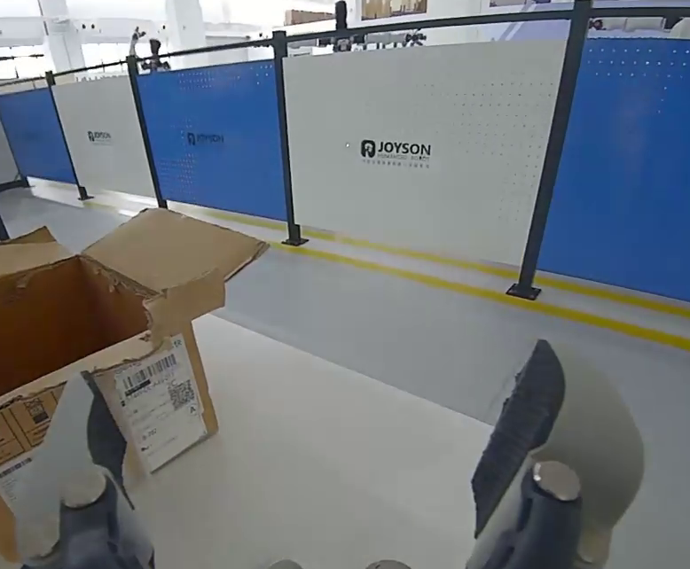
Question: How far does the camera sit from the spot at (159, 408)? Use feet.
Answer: 1.3

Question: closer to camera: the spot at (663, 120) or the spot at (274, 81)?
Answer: spot at (663, 120)

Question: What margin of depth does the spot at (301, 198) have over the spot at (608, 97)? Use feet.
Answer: 3.0

